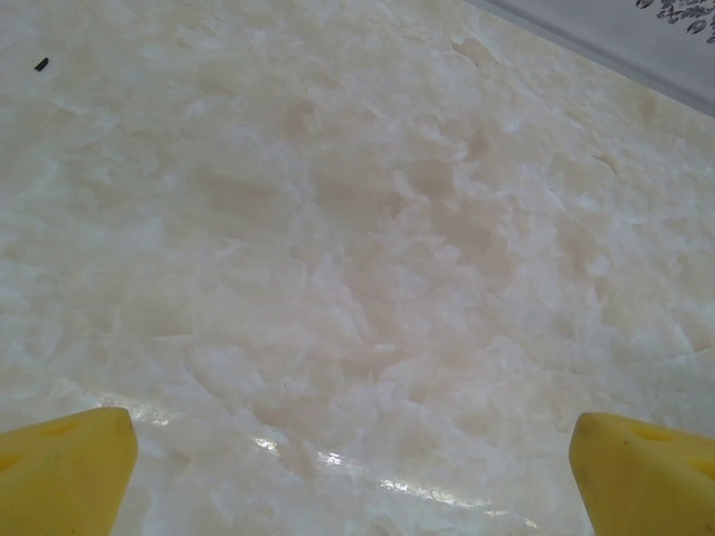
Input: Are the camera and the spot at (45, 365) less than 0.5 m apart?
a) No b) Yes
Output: b
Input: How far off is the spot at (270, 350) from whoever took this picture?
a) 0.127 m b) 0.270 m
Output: b
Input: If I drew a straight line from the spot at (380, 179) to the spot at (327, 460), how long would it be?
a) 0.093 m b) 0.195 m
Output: b
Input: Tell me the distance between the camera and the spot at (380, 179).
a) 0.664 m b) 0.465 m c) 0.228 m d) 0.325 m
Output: d
